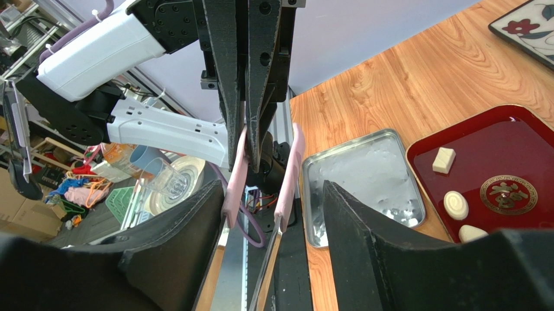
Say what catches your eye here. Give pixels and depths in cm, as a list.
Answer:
- red tray (520, 143): 37.2 cm

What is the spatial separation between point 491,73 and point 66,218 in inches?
157.75

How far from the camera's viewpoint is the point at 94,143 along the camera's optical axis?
16.37 inches

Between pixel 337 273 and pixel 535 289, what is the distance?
85 mm

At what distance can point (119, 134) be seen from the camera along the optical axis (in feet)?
1.37

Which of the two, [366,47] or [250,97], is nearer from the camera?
[250,97]

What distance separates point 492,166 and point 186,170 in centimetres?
65.7

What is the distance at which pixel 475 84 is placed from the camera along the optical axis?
0.46 meters

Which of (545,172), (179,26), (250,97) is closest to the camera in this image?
(250,97)

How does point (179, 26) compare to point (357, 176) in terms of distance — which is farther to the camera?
point (357, 176)

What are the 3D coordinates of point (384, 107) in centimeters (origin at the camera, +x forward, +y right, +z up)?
(53.5, 21.4, 9.1)

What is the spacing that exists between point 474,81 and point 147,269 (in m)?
0.56

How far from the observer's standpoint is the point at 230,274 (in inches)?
20.25

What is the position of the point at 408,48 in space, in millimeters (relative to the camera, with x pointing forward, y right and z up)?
(587, 286, 225)

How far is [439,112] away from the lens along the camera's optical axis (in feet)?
1.52

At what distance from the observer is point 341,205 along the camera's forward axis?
0.10 m

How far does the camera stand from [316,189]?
1.695 feet

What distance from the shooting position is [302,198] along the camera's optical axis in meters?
0.52
